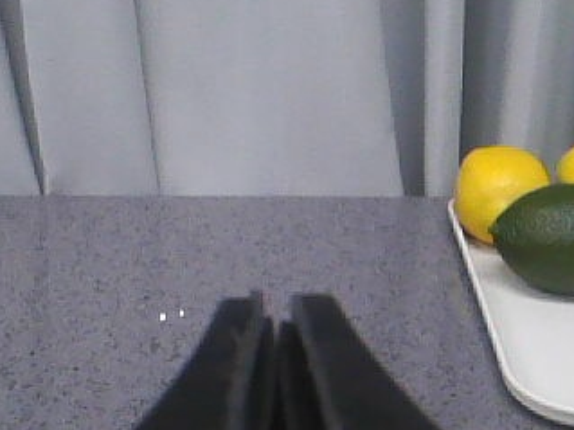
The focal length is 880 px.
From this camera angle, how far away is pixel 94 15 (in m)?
0.612

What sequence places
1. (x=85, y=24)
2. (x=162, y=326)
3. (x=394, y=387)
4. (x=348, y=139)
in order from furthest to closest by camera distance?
(x=348, y=139) > (x=85, y=24) > (x=162, y=326) > (x=394, y=387)

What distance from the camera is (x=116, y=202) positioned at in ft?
2.186

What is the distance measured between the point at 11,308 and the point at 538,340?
0.993ft

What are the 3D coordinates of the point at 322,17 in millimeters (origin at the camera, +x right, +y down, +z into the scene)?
(26, -142, 626)

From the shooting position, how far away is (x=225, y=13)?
2.053 feet

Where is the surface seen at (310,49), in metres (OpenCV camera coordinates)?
(0.017, -0.121, 0.636)

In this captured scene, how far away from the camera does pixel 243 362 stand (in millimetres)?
101

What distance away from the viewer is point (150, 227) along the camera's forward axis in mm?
629

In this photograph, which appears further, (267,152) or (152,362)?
(267,152)

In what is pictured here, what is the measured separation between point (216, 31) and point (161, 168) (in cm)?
11.7

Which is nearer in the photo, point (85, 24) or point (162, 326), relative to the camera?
point (162, 326)

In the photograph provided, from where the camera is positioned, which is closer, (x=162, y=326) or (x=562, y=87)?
(x=162, y=326)

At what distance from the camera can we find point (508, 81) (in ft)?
2.173

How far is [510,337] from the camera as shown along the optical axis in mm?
496

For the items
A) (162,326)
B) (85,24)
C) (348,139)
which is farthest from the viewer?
(348,139)

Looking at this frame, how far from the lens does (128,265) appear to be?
22.65 inches

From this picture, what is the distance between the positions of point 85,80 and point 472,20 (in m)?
0.291

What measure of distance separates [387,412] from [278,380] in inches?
1.35

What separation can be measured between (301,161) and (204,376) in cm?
57.9

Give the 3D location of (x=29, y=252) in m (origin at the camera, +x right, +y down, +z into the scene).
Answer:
(-0.172, 0.025, 0.591)

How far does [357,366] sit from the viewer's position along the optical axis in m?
0.100

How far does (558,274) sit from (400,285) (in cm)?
9.5
